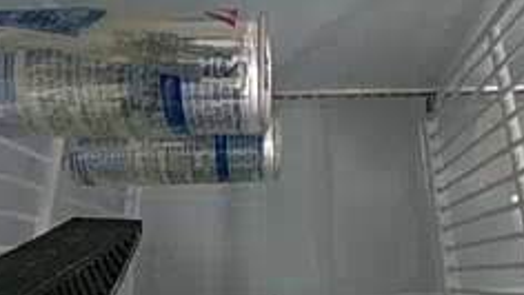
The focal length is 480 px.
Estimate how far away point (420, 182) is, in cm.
47.6
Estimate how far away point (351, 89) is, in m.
0.46
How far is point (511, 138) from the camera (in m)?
0.29
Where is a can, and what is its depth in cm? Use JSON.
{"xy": [198, 158], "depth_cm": 29.8}
